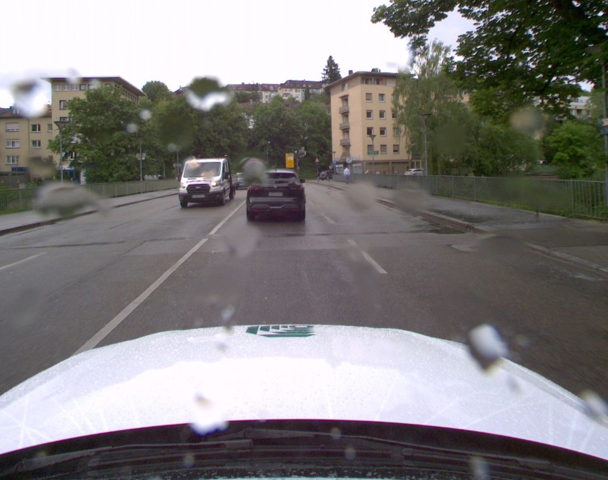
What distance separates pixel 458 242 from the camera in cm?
884

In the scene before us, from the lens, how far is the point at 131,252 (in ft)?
26.5

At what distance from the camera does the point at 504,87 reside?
14566mm

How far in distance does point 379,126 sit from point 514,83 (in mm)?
54751

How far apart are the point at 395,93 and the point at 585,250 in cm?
5742

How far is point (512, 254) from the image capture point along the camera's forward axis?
305 inches

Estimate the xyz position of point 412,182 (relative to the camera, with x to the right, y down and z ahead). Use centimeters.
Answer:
(635, -348, 2488)

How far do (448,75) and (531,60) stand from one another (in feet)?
10.9

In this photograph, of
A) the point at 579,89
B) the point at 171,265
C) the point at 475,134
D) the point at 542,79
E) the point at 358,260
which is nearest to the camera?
the point at 171,265

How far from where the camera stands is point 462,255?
24.9ft

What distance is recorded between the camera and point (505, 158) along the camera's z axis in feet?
194

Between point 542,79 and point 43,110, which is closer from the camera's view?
point 542,79

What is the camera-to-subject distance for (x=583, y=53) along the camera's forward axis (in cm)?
1111

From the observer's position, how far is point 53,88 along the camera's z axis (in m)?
61.4

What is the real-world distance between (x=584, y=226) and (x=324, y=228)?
590cm

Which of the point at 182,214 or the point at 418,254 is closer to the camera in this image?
the point at 418,254

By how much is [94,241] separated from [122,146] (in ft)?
186

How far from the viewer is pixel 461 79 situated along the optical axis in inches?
575

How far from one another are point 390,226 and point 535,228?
10.8ft

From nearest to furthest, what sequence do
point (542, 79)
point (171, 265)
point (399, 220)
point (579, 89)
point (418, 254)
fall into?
point (171, 265), point (418, 254), point (399, 220), point (579, 89), point (542, 79)

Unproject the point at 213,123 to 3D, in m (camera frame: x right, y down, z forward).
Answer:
(-15.33, -19.10, 65.78)

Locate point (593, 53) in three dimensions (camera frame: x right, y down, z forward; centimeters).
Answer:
(686, -440, 976)
